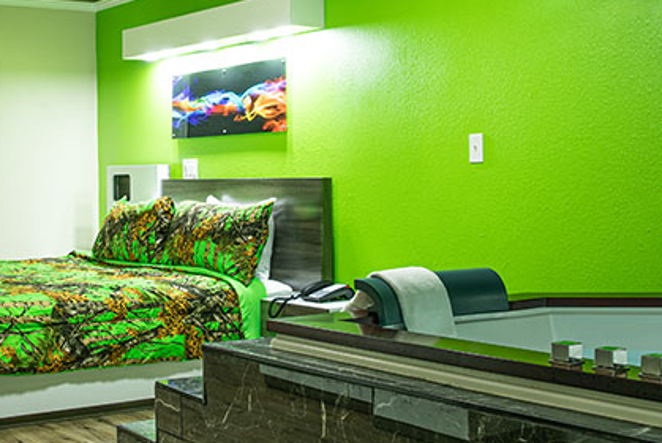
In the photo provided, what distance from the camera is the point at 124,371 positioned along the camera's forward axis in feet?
15.1

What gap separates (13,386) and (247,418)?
2104 millimetres

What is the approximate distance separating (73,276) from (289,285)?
1.04 m

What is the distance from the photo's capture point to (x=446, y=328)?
2674mm

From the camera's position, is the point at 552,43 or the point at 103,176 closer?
the point at 552,43

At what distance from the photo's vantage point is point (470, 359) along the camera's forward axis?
217 cm

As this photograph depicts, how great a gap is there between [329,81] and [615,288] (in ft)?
6.03

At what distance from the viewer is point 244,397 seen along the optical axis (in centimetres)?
254

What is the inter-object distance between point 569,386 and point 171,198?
413cm

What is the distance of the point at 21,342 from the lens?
13.9ft

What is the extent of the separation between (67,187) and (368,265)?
284 cm

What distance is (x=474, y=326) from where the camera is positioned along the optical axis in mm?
2834

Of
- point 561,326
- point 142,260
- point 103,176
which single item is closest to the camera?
point 561,326

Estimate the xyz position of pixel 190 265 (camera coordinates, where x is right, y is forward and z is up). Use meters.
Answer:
(-0.69, 5.23, -0.21)

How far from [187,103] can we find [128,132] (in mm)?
762

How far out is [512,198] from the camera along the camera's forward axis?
4.20m

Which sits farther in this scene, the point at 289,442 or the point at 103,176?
the point at 103,176

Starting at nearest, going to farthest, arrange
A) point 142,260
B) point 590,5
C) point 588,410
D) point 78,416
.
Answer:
1. point 588,410
2. point 590,5
3. point 78,416
4. point 142,260

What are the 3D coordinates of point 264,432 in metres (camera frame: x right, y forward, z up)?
(-0.16, 2.48, -0.49)

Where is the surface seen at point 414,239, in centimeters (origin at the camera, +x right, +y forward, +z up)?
(35, 466, -8)

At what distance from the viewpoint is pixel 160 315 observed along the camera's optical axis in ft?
15.1

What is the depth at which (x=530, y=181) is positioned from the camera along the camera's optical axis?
4.12 meters

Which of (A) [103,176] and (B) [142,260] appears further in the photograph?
(A) [103,176]
